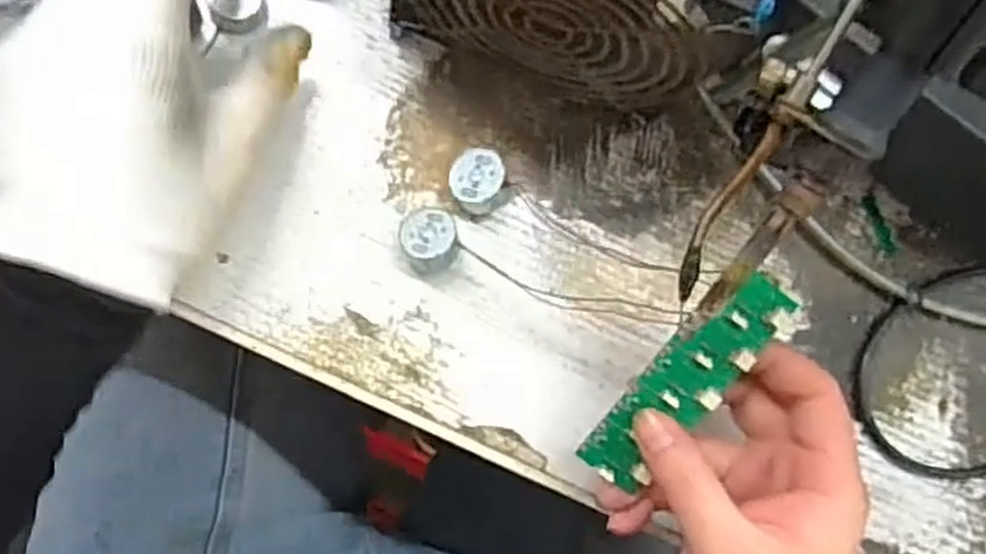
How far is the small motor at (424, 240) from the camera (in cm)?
34.9
